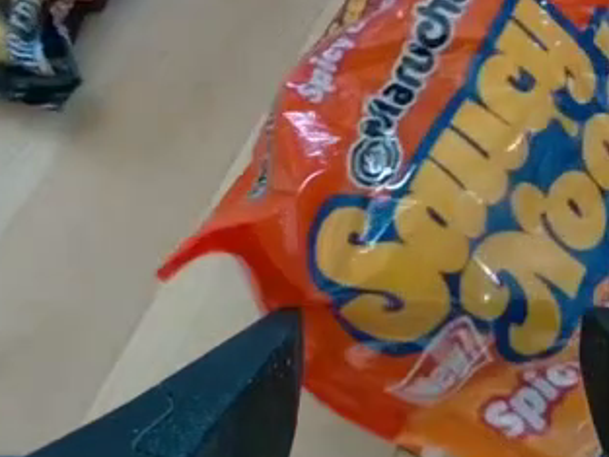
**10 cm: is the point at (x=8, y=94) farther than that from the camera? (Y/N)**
Y

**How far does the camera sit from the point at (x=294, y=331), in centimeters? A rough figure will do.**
10 cm

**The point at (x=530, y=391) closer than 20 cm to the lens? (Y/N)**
Y

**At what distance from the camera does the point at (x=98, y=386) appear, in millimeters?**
164 mm

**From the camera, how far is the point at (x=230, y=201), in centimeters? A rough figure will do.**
12 cm

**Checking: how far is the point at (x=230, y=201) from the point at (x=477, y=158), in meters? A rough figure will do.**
0.05 m

